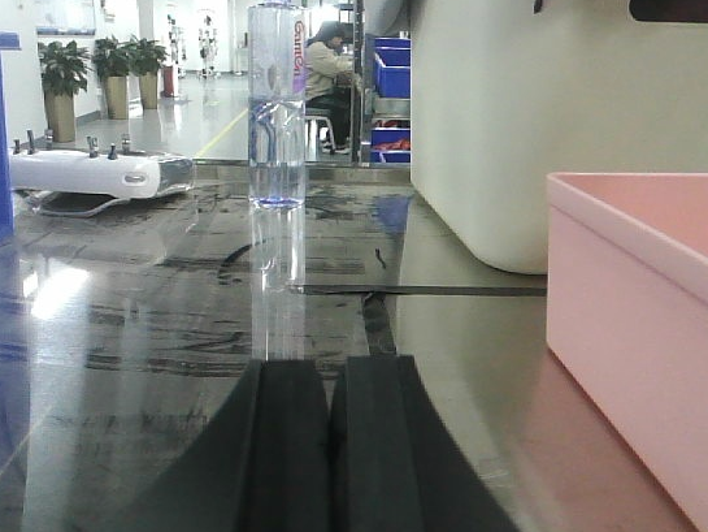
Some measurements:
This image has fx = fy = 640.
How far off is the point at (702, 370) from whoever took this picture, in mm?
The camera is 232 millimetres from the point at (702, 370).
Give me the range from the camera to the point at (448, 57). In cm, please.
52.8 centimetres, roughly.
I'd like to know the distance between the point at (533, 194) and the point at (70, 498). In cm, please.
Roughly 34.4 centimetres.
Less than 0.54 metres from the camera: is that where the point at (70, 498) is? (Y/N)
Y.
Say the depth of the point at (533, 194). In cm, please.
About 45.6 centimetres from the camera.
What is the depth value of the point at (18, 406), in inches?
Close to 11.5 inches.
